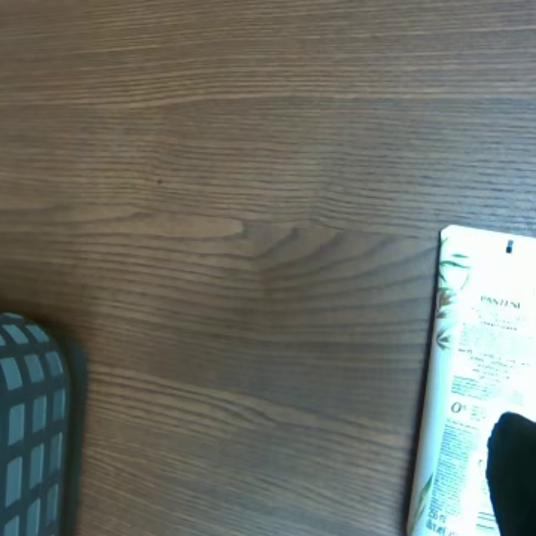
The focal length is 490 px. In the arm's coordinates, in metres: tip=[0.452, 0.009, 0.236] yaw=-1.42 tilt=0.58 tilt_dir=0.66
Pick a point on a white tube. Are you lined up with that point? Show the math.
White tube: at (508, 280)
Where the gripper would land: (334, 336)
Gap right in the picture ≈ 0.102 m
Gap up in the picture ≈ 0.037 m
Picture right, in the arm's axes = (cos(yaw), sin(yaw)) = (cos(-1.42), sin(-1.42)) = (0.150, -0.989)
Picture up, in the arm's axes = (-sin(yaw), cos(yaw)) = (0.989, 0.150)
Move = gap right · picture right + gap up · picture up = 0.102 · (0.150, -0.989) + 0.037 · (0.989, 0.150) = (0.052, -0.095) m
New position = tip + move = (0.452, 0.009) + (0.052, -0.095) = (0.504, -0.086) m
Distance to move = √(0.052² + (-0.095)²) = 0.108 m
Lined up (within 0.02 m)? 0.108 ≥ 0.02, so no
